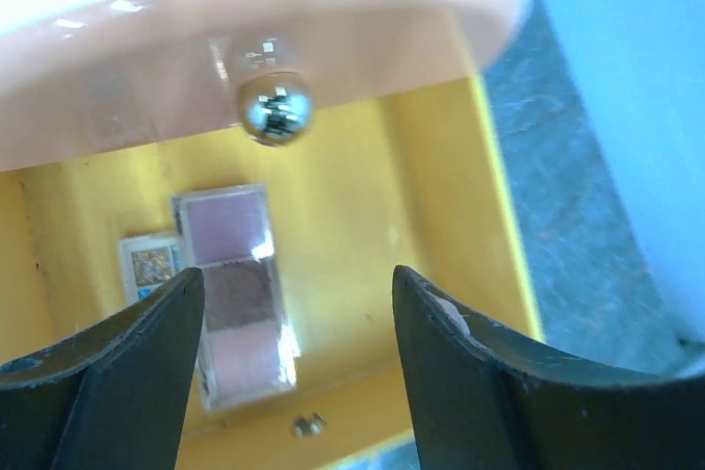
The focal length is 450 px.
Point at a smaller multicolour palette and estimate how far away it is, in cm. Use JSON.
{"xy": [151, 265], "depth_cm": 21.9}
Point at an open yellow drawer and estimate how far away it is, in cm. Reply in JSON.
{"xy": [437, 231], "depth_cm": 25.1}
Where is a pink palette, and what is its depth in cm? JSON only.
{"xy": [237, 287], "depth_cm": 21.9}
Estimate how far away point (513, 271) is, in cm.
20.4
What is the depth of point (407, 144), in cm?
25.6
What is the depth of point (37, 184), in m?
0.214
